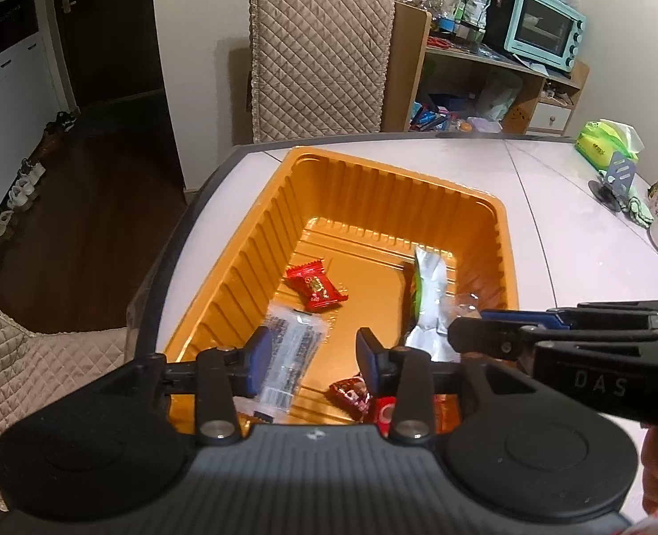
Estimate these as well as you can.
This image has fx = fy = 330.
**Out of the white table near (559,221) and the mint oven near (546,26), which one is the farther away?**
mint oven

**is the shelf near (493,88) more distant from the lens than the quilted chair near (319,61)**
yes

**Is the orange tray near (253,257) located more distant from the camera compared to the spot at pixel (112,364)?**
no

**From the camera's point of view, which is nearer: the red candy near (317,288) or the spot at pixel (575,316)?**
spot at pixel (575,316)

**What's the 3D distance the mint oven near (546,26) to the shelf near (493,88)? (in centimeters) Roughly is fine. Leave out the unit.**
39

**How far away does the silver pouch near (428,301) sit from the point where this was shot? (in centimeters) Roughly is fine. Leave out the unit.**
26

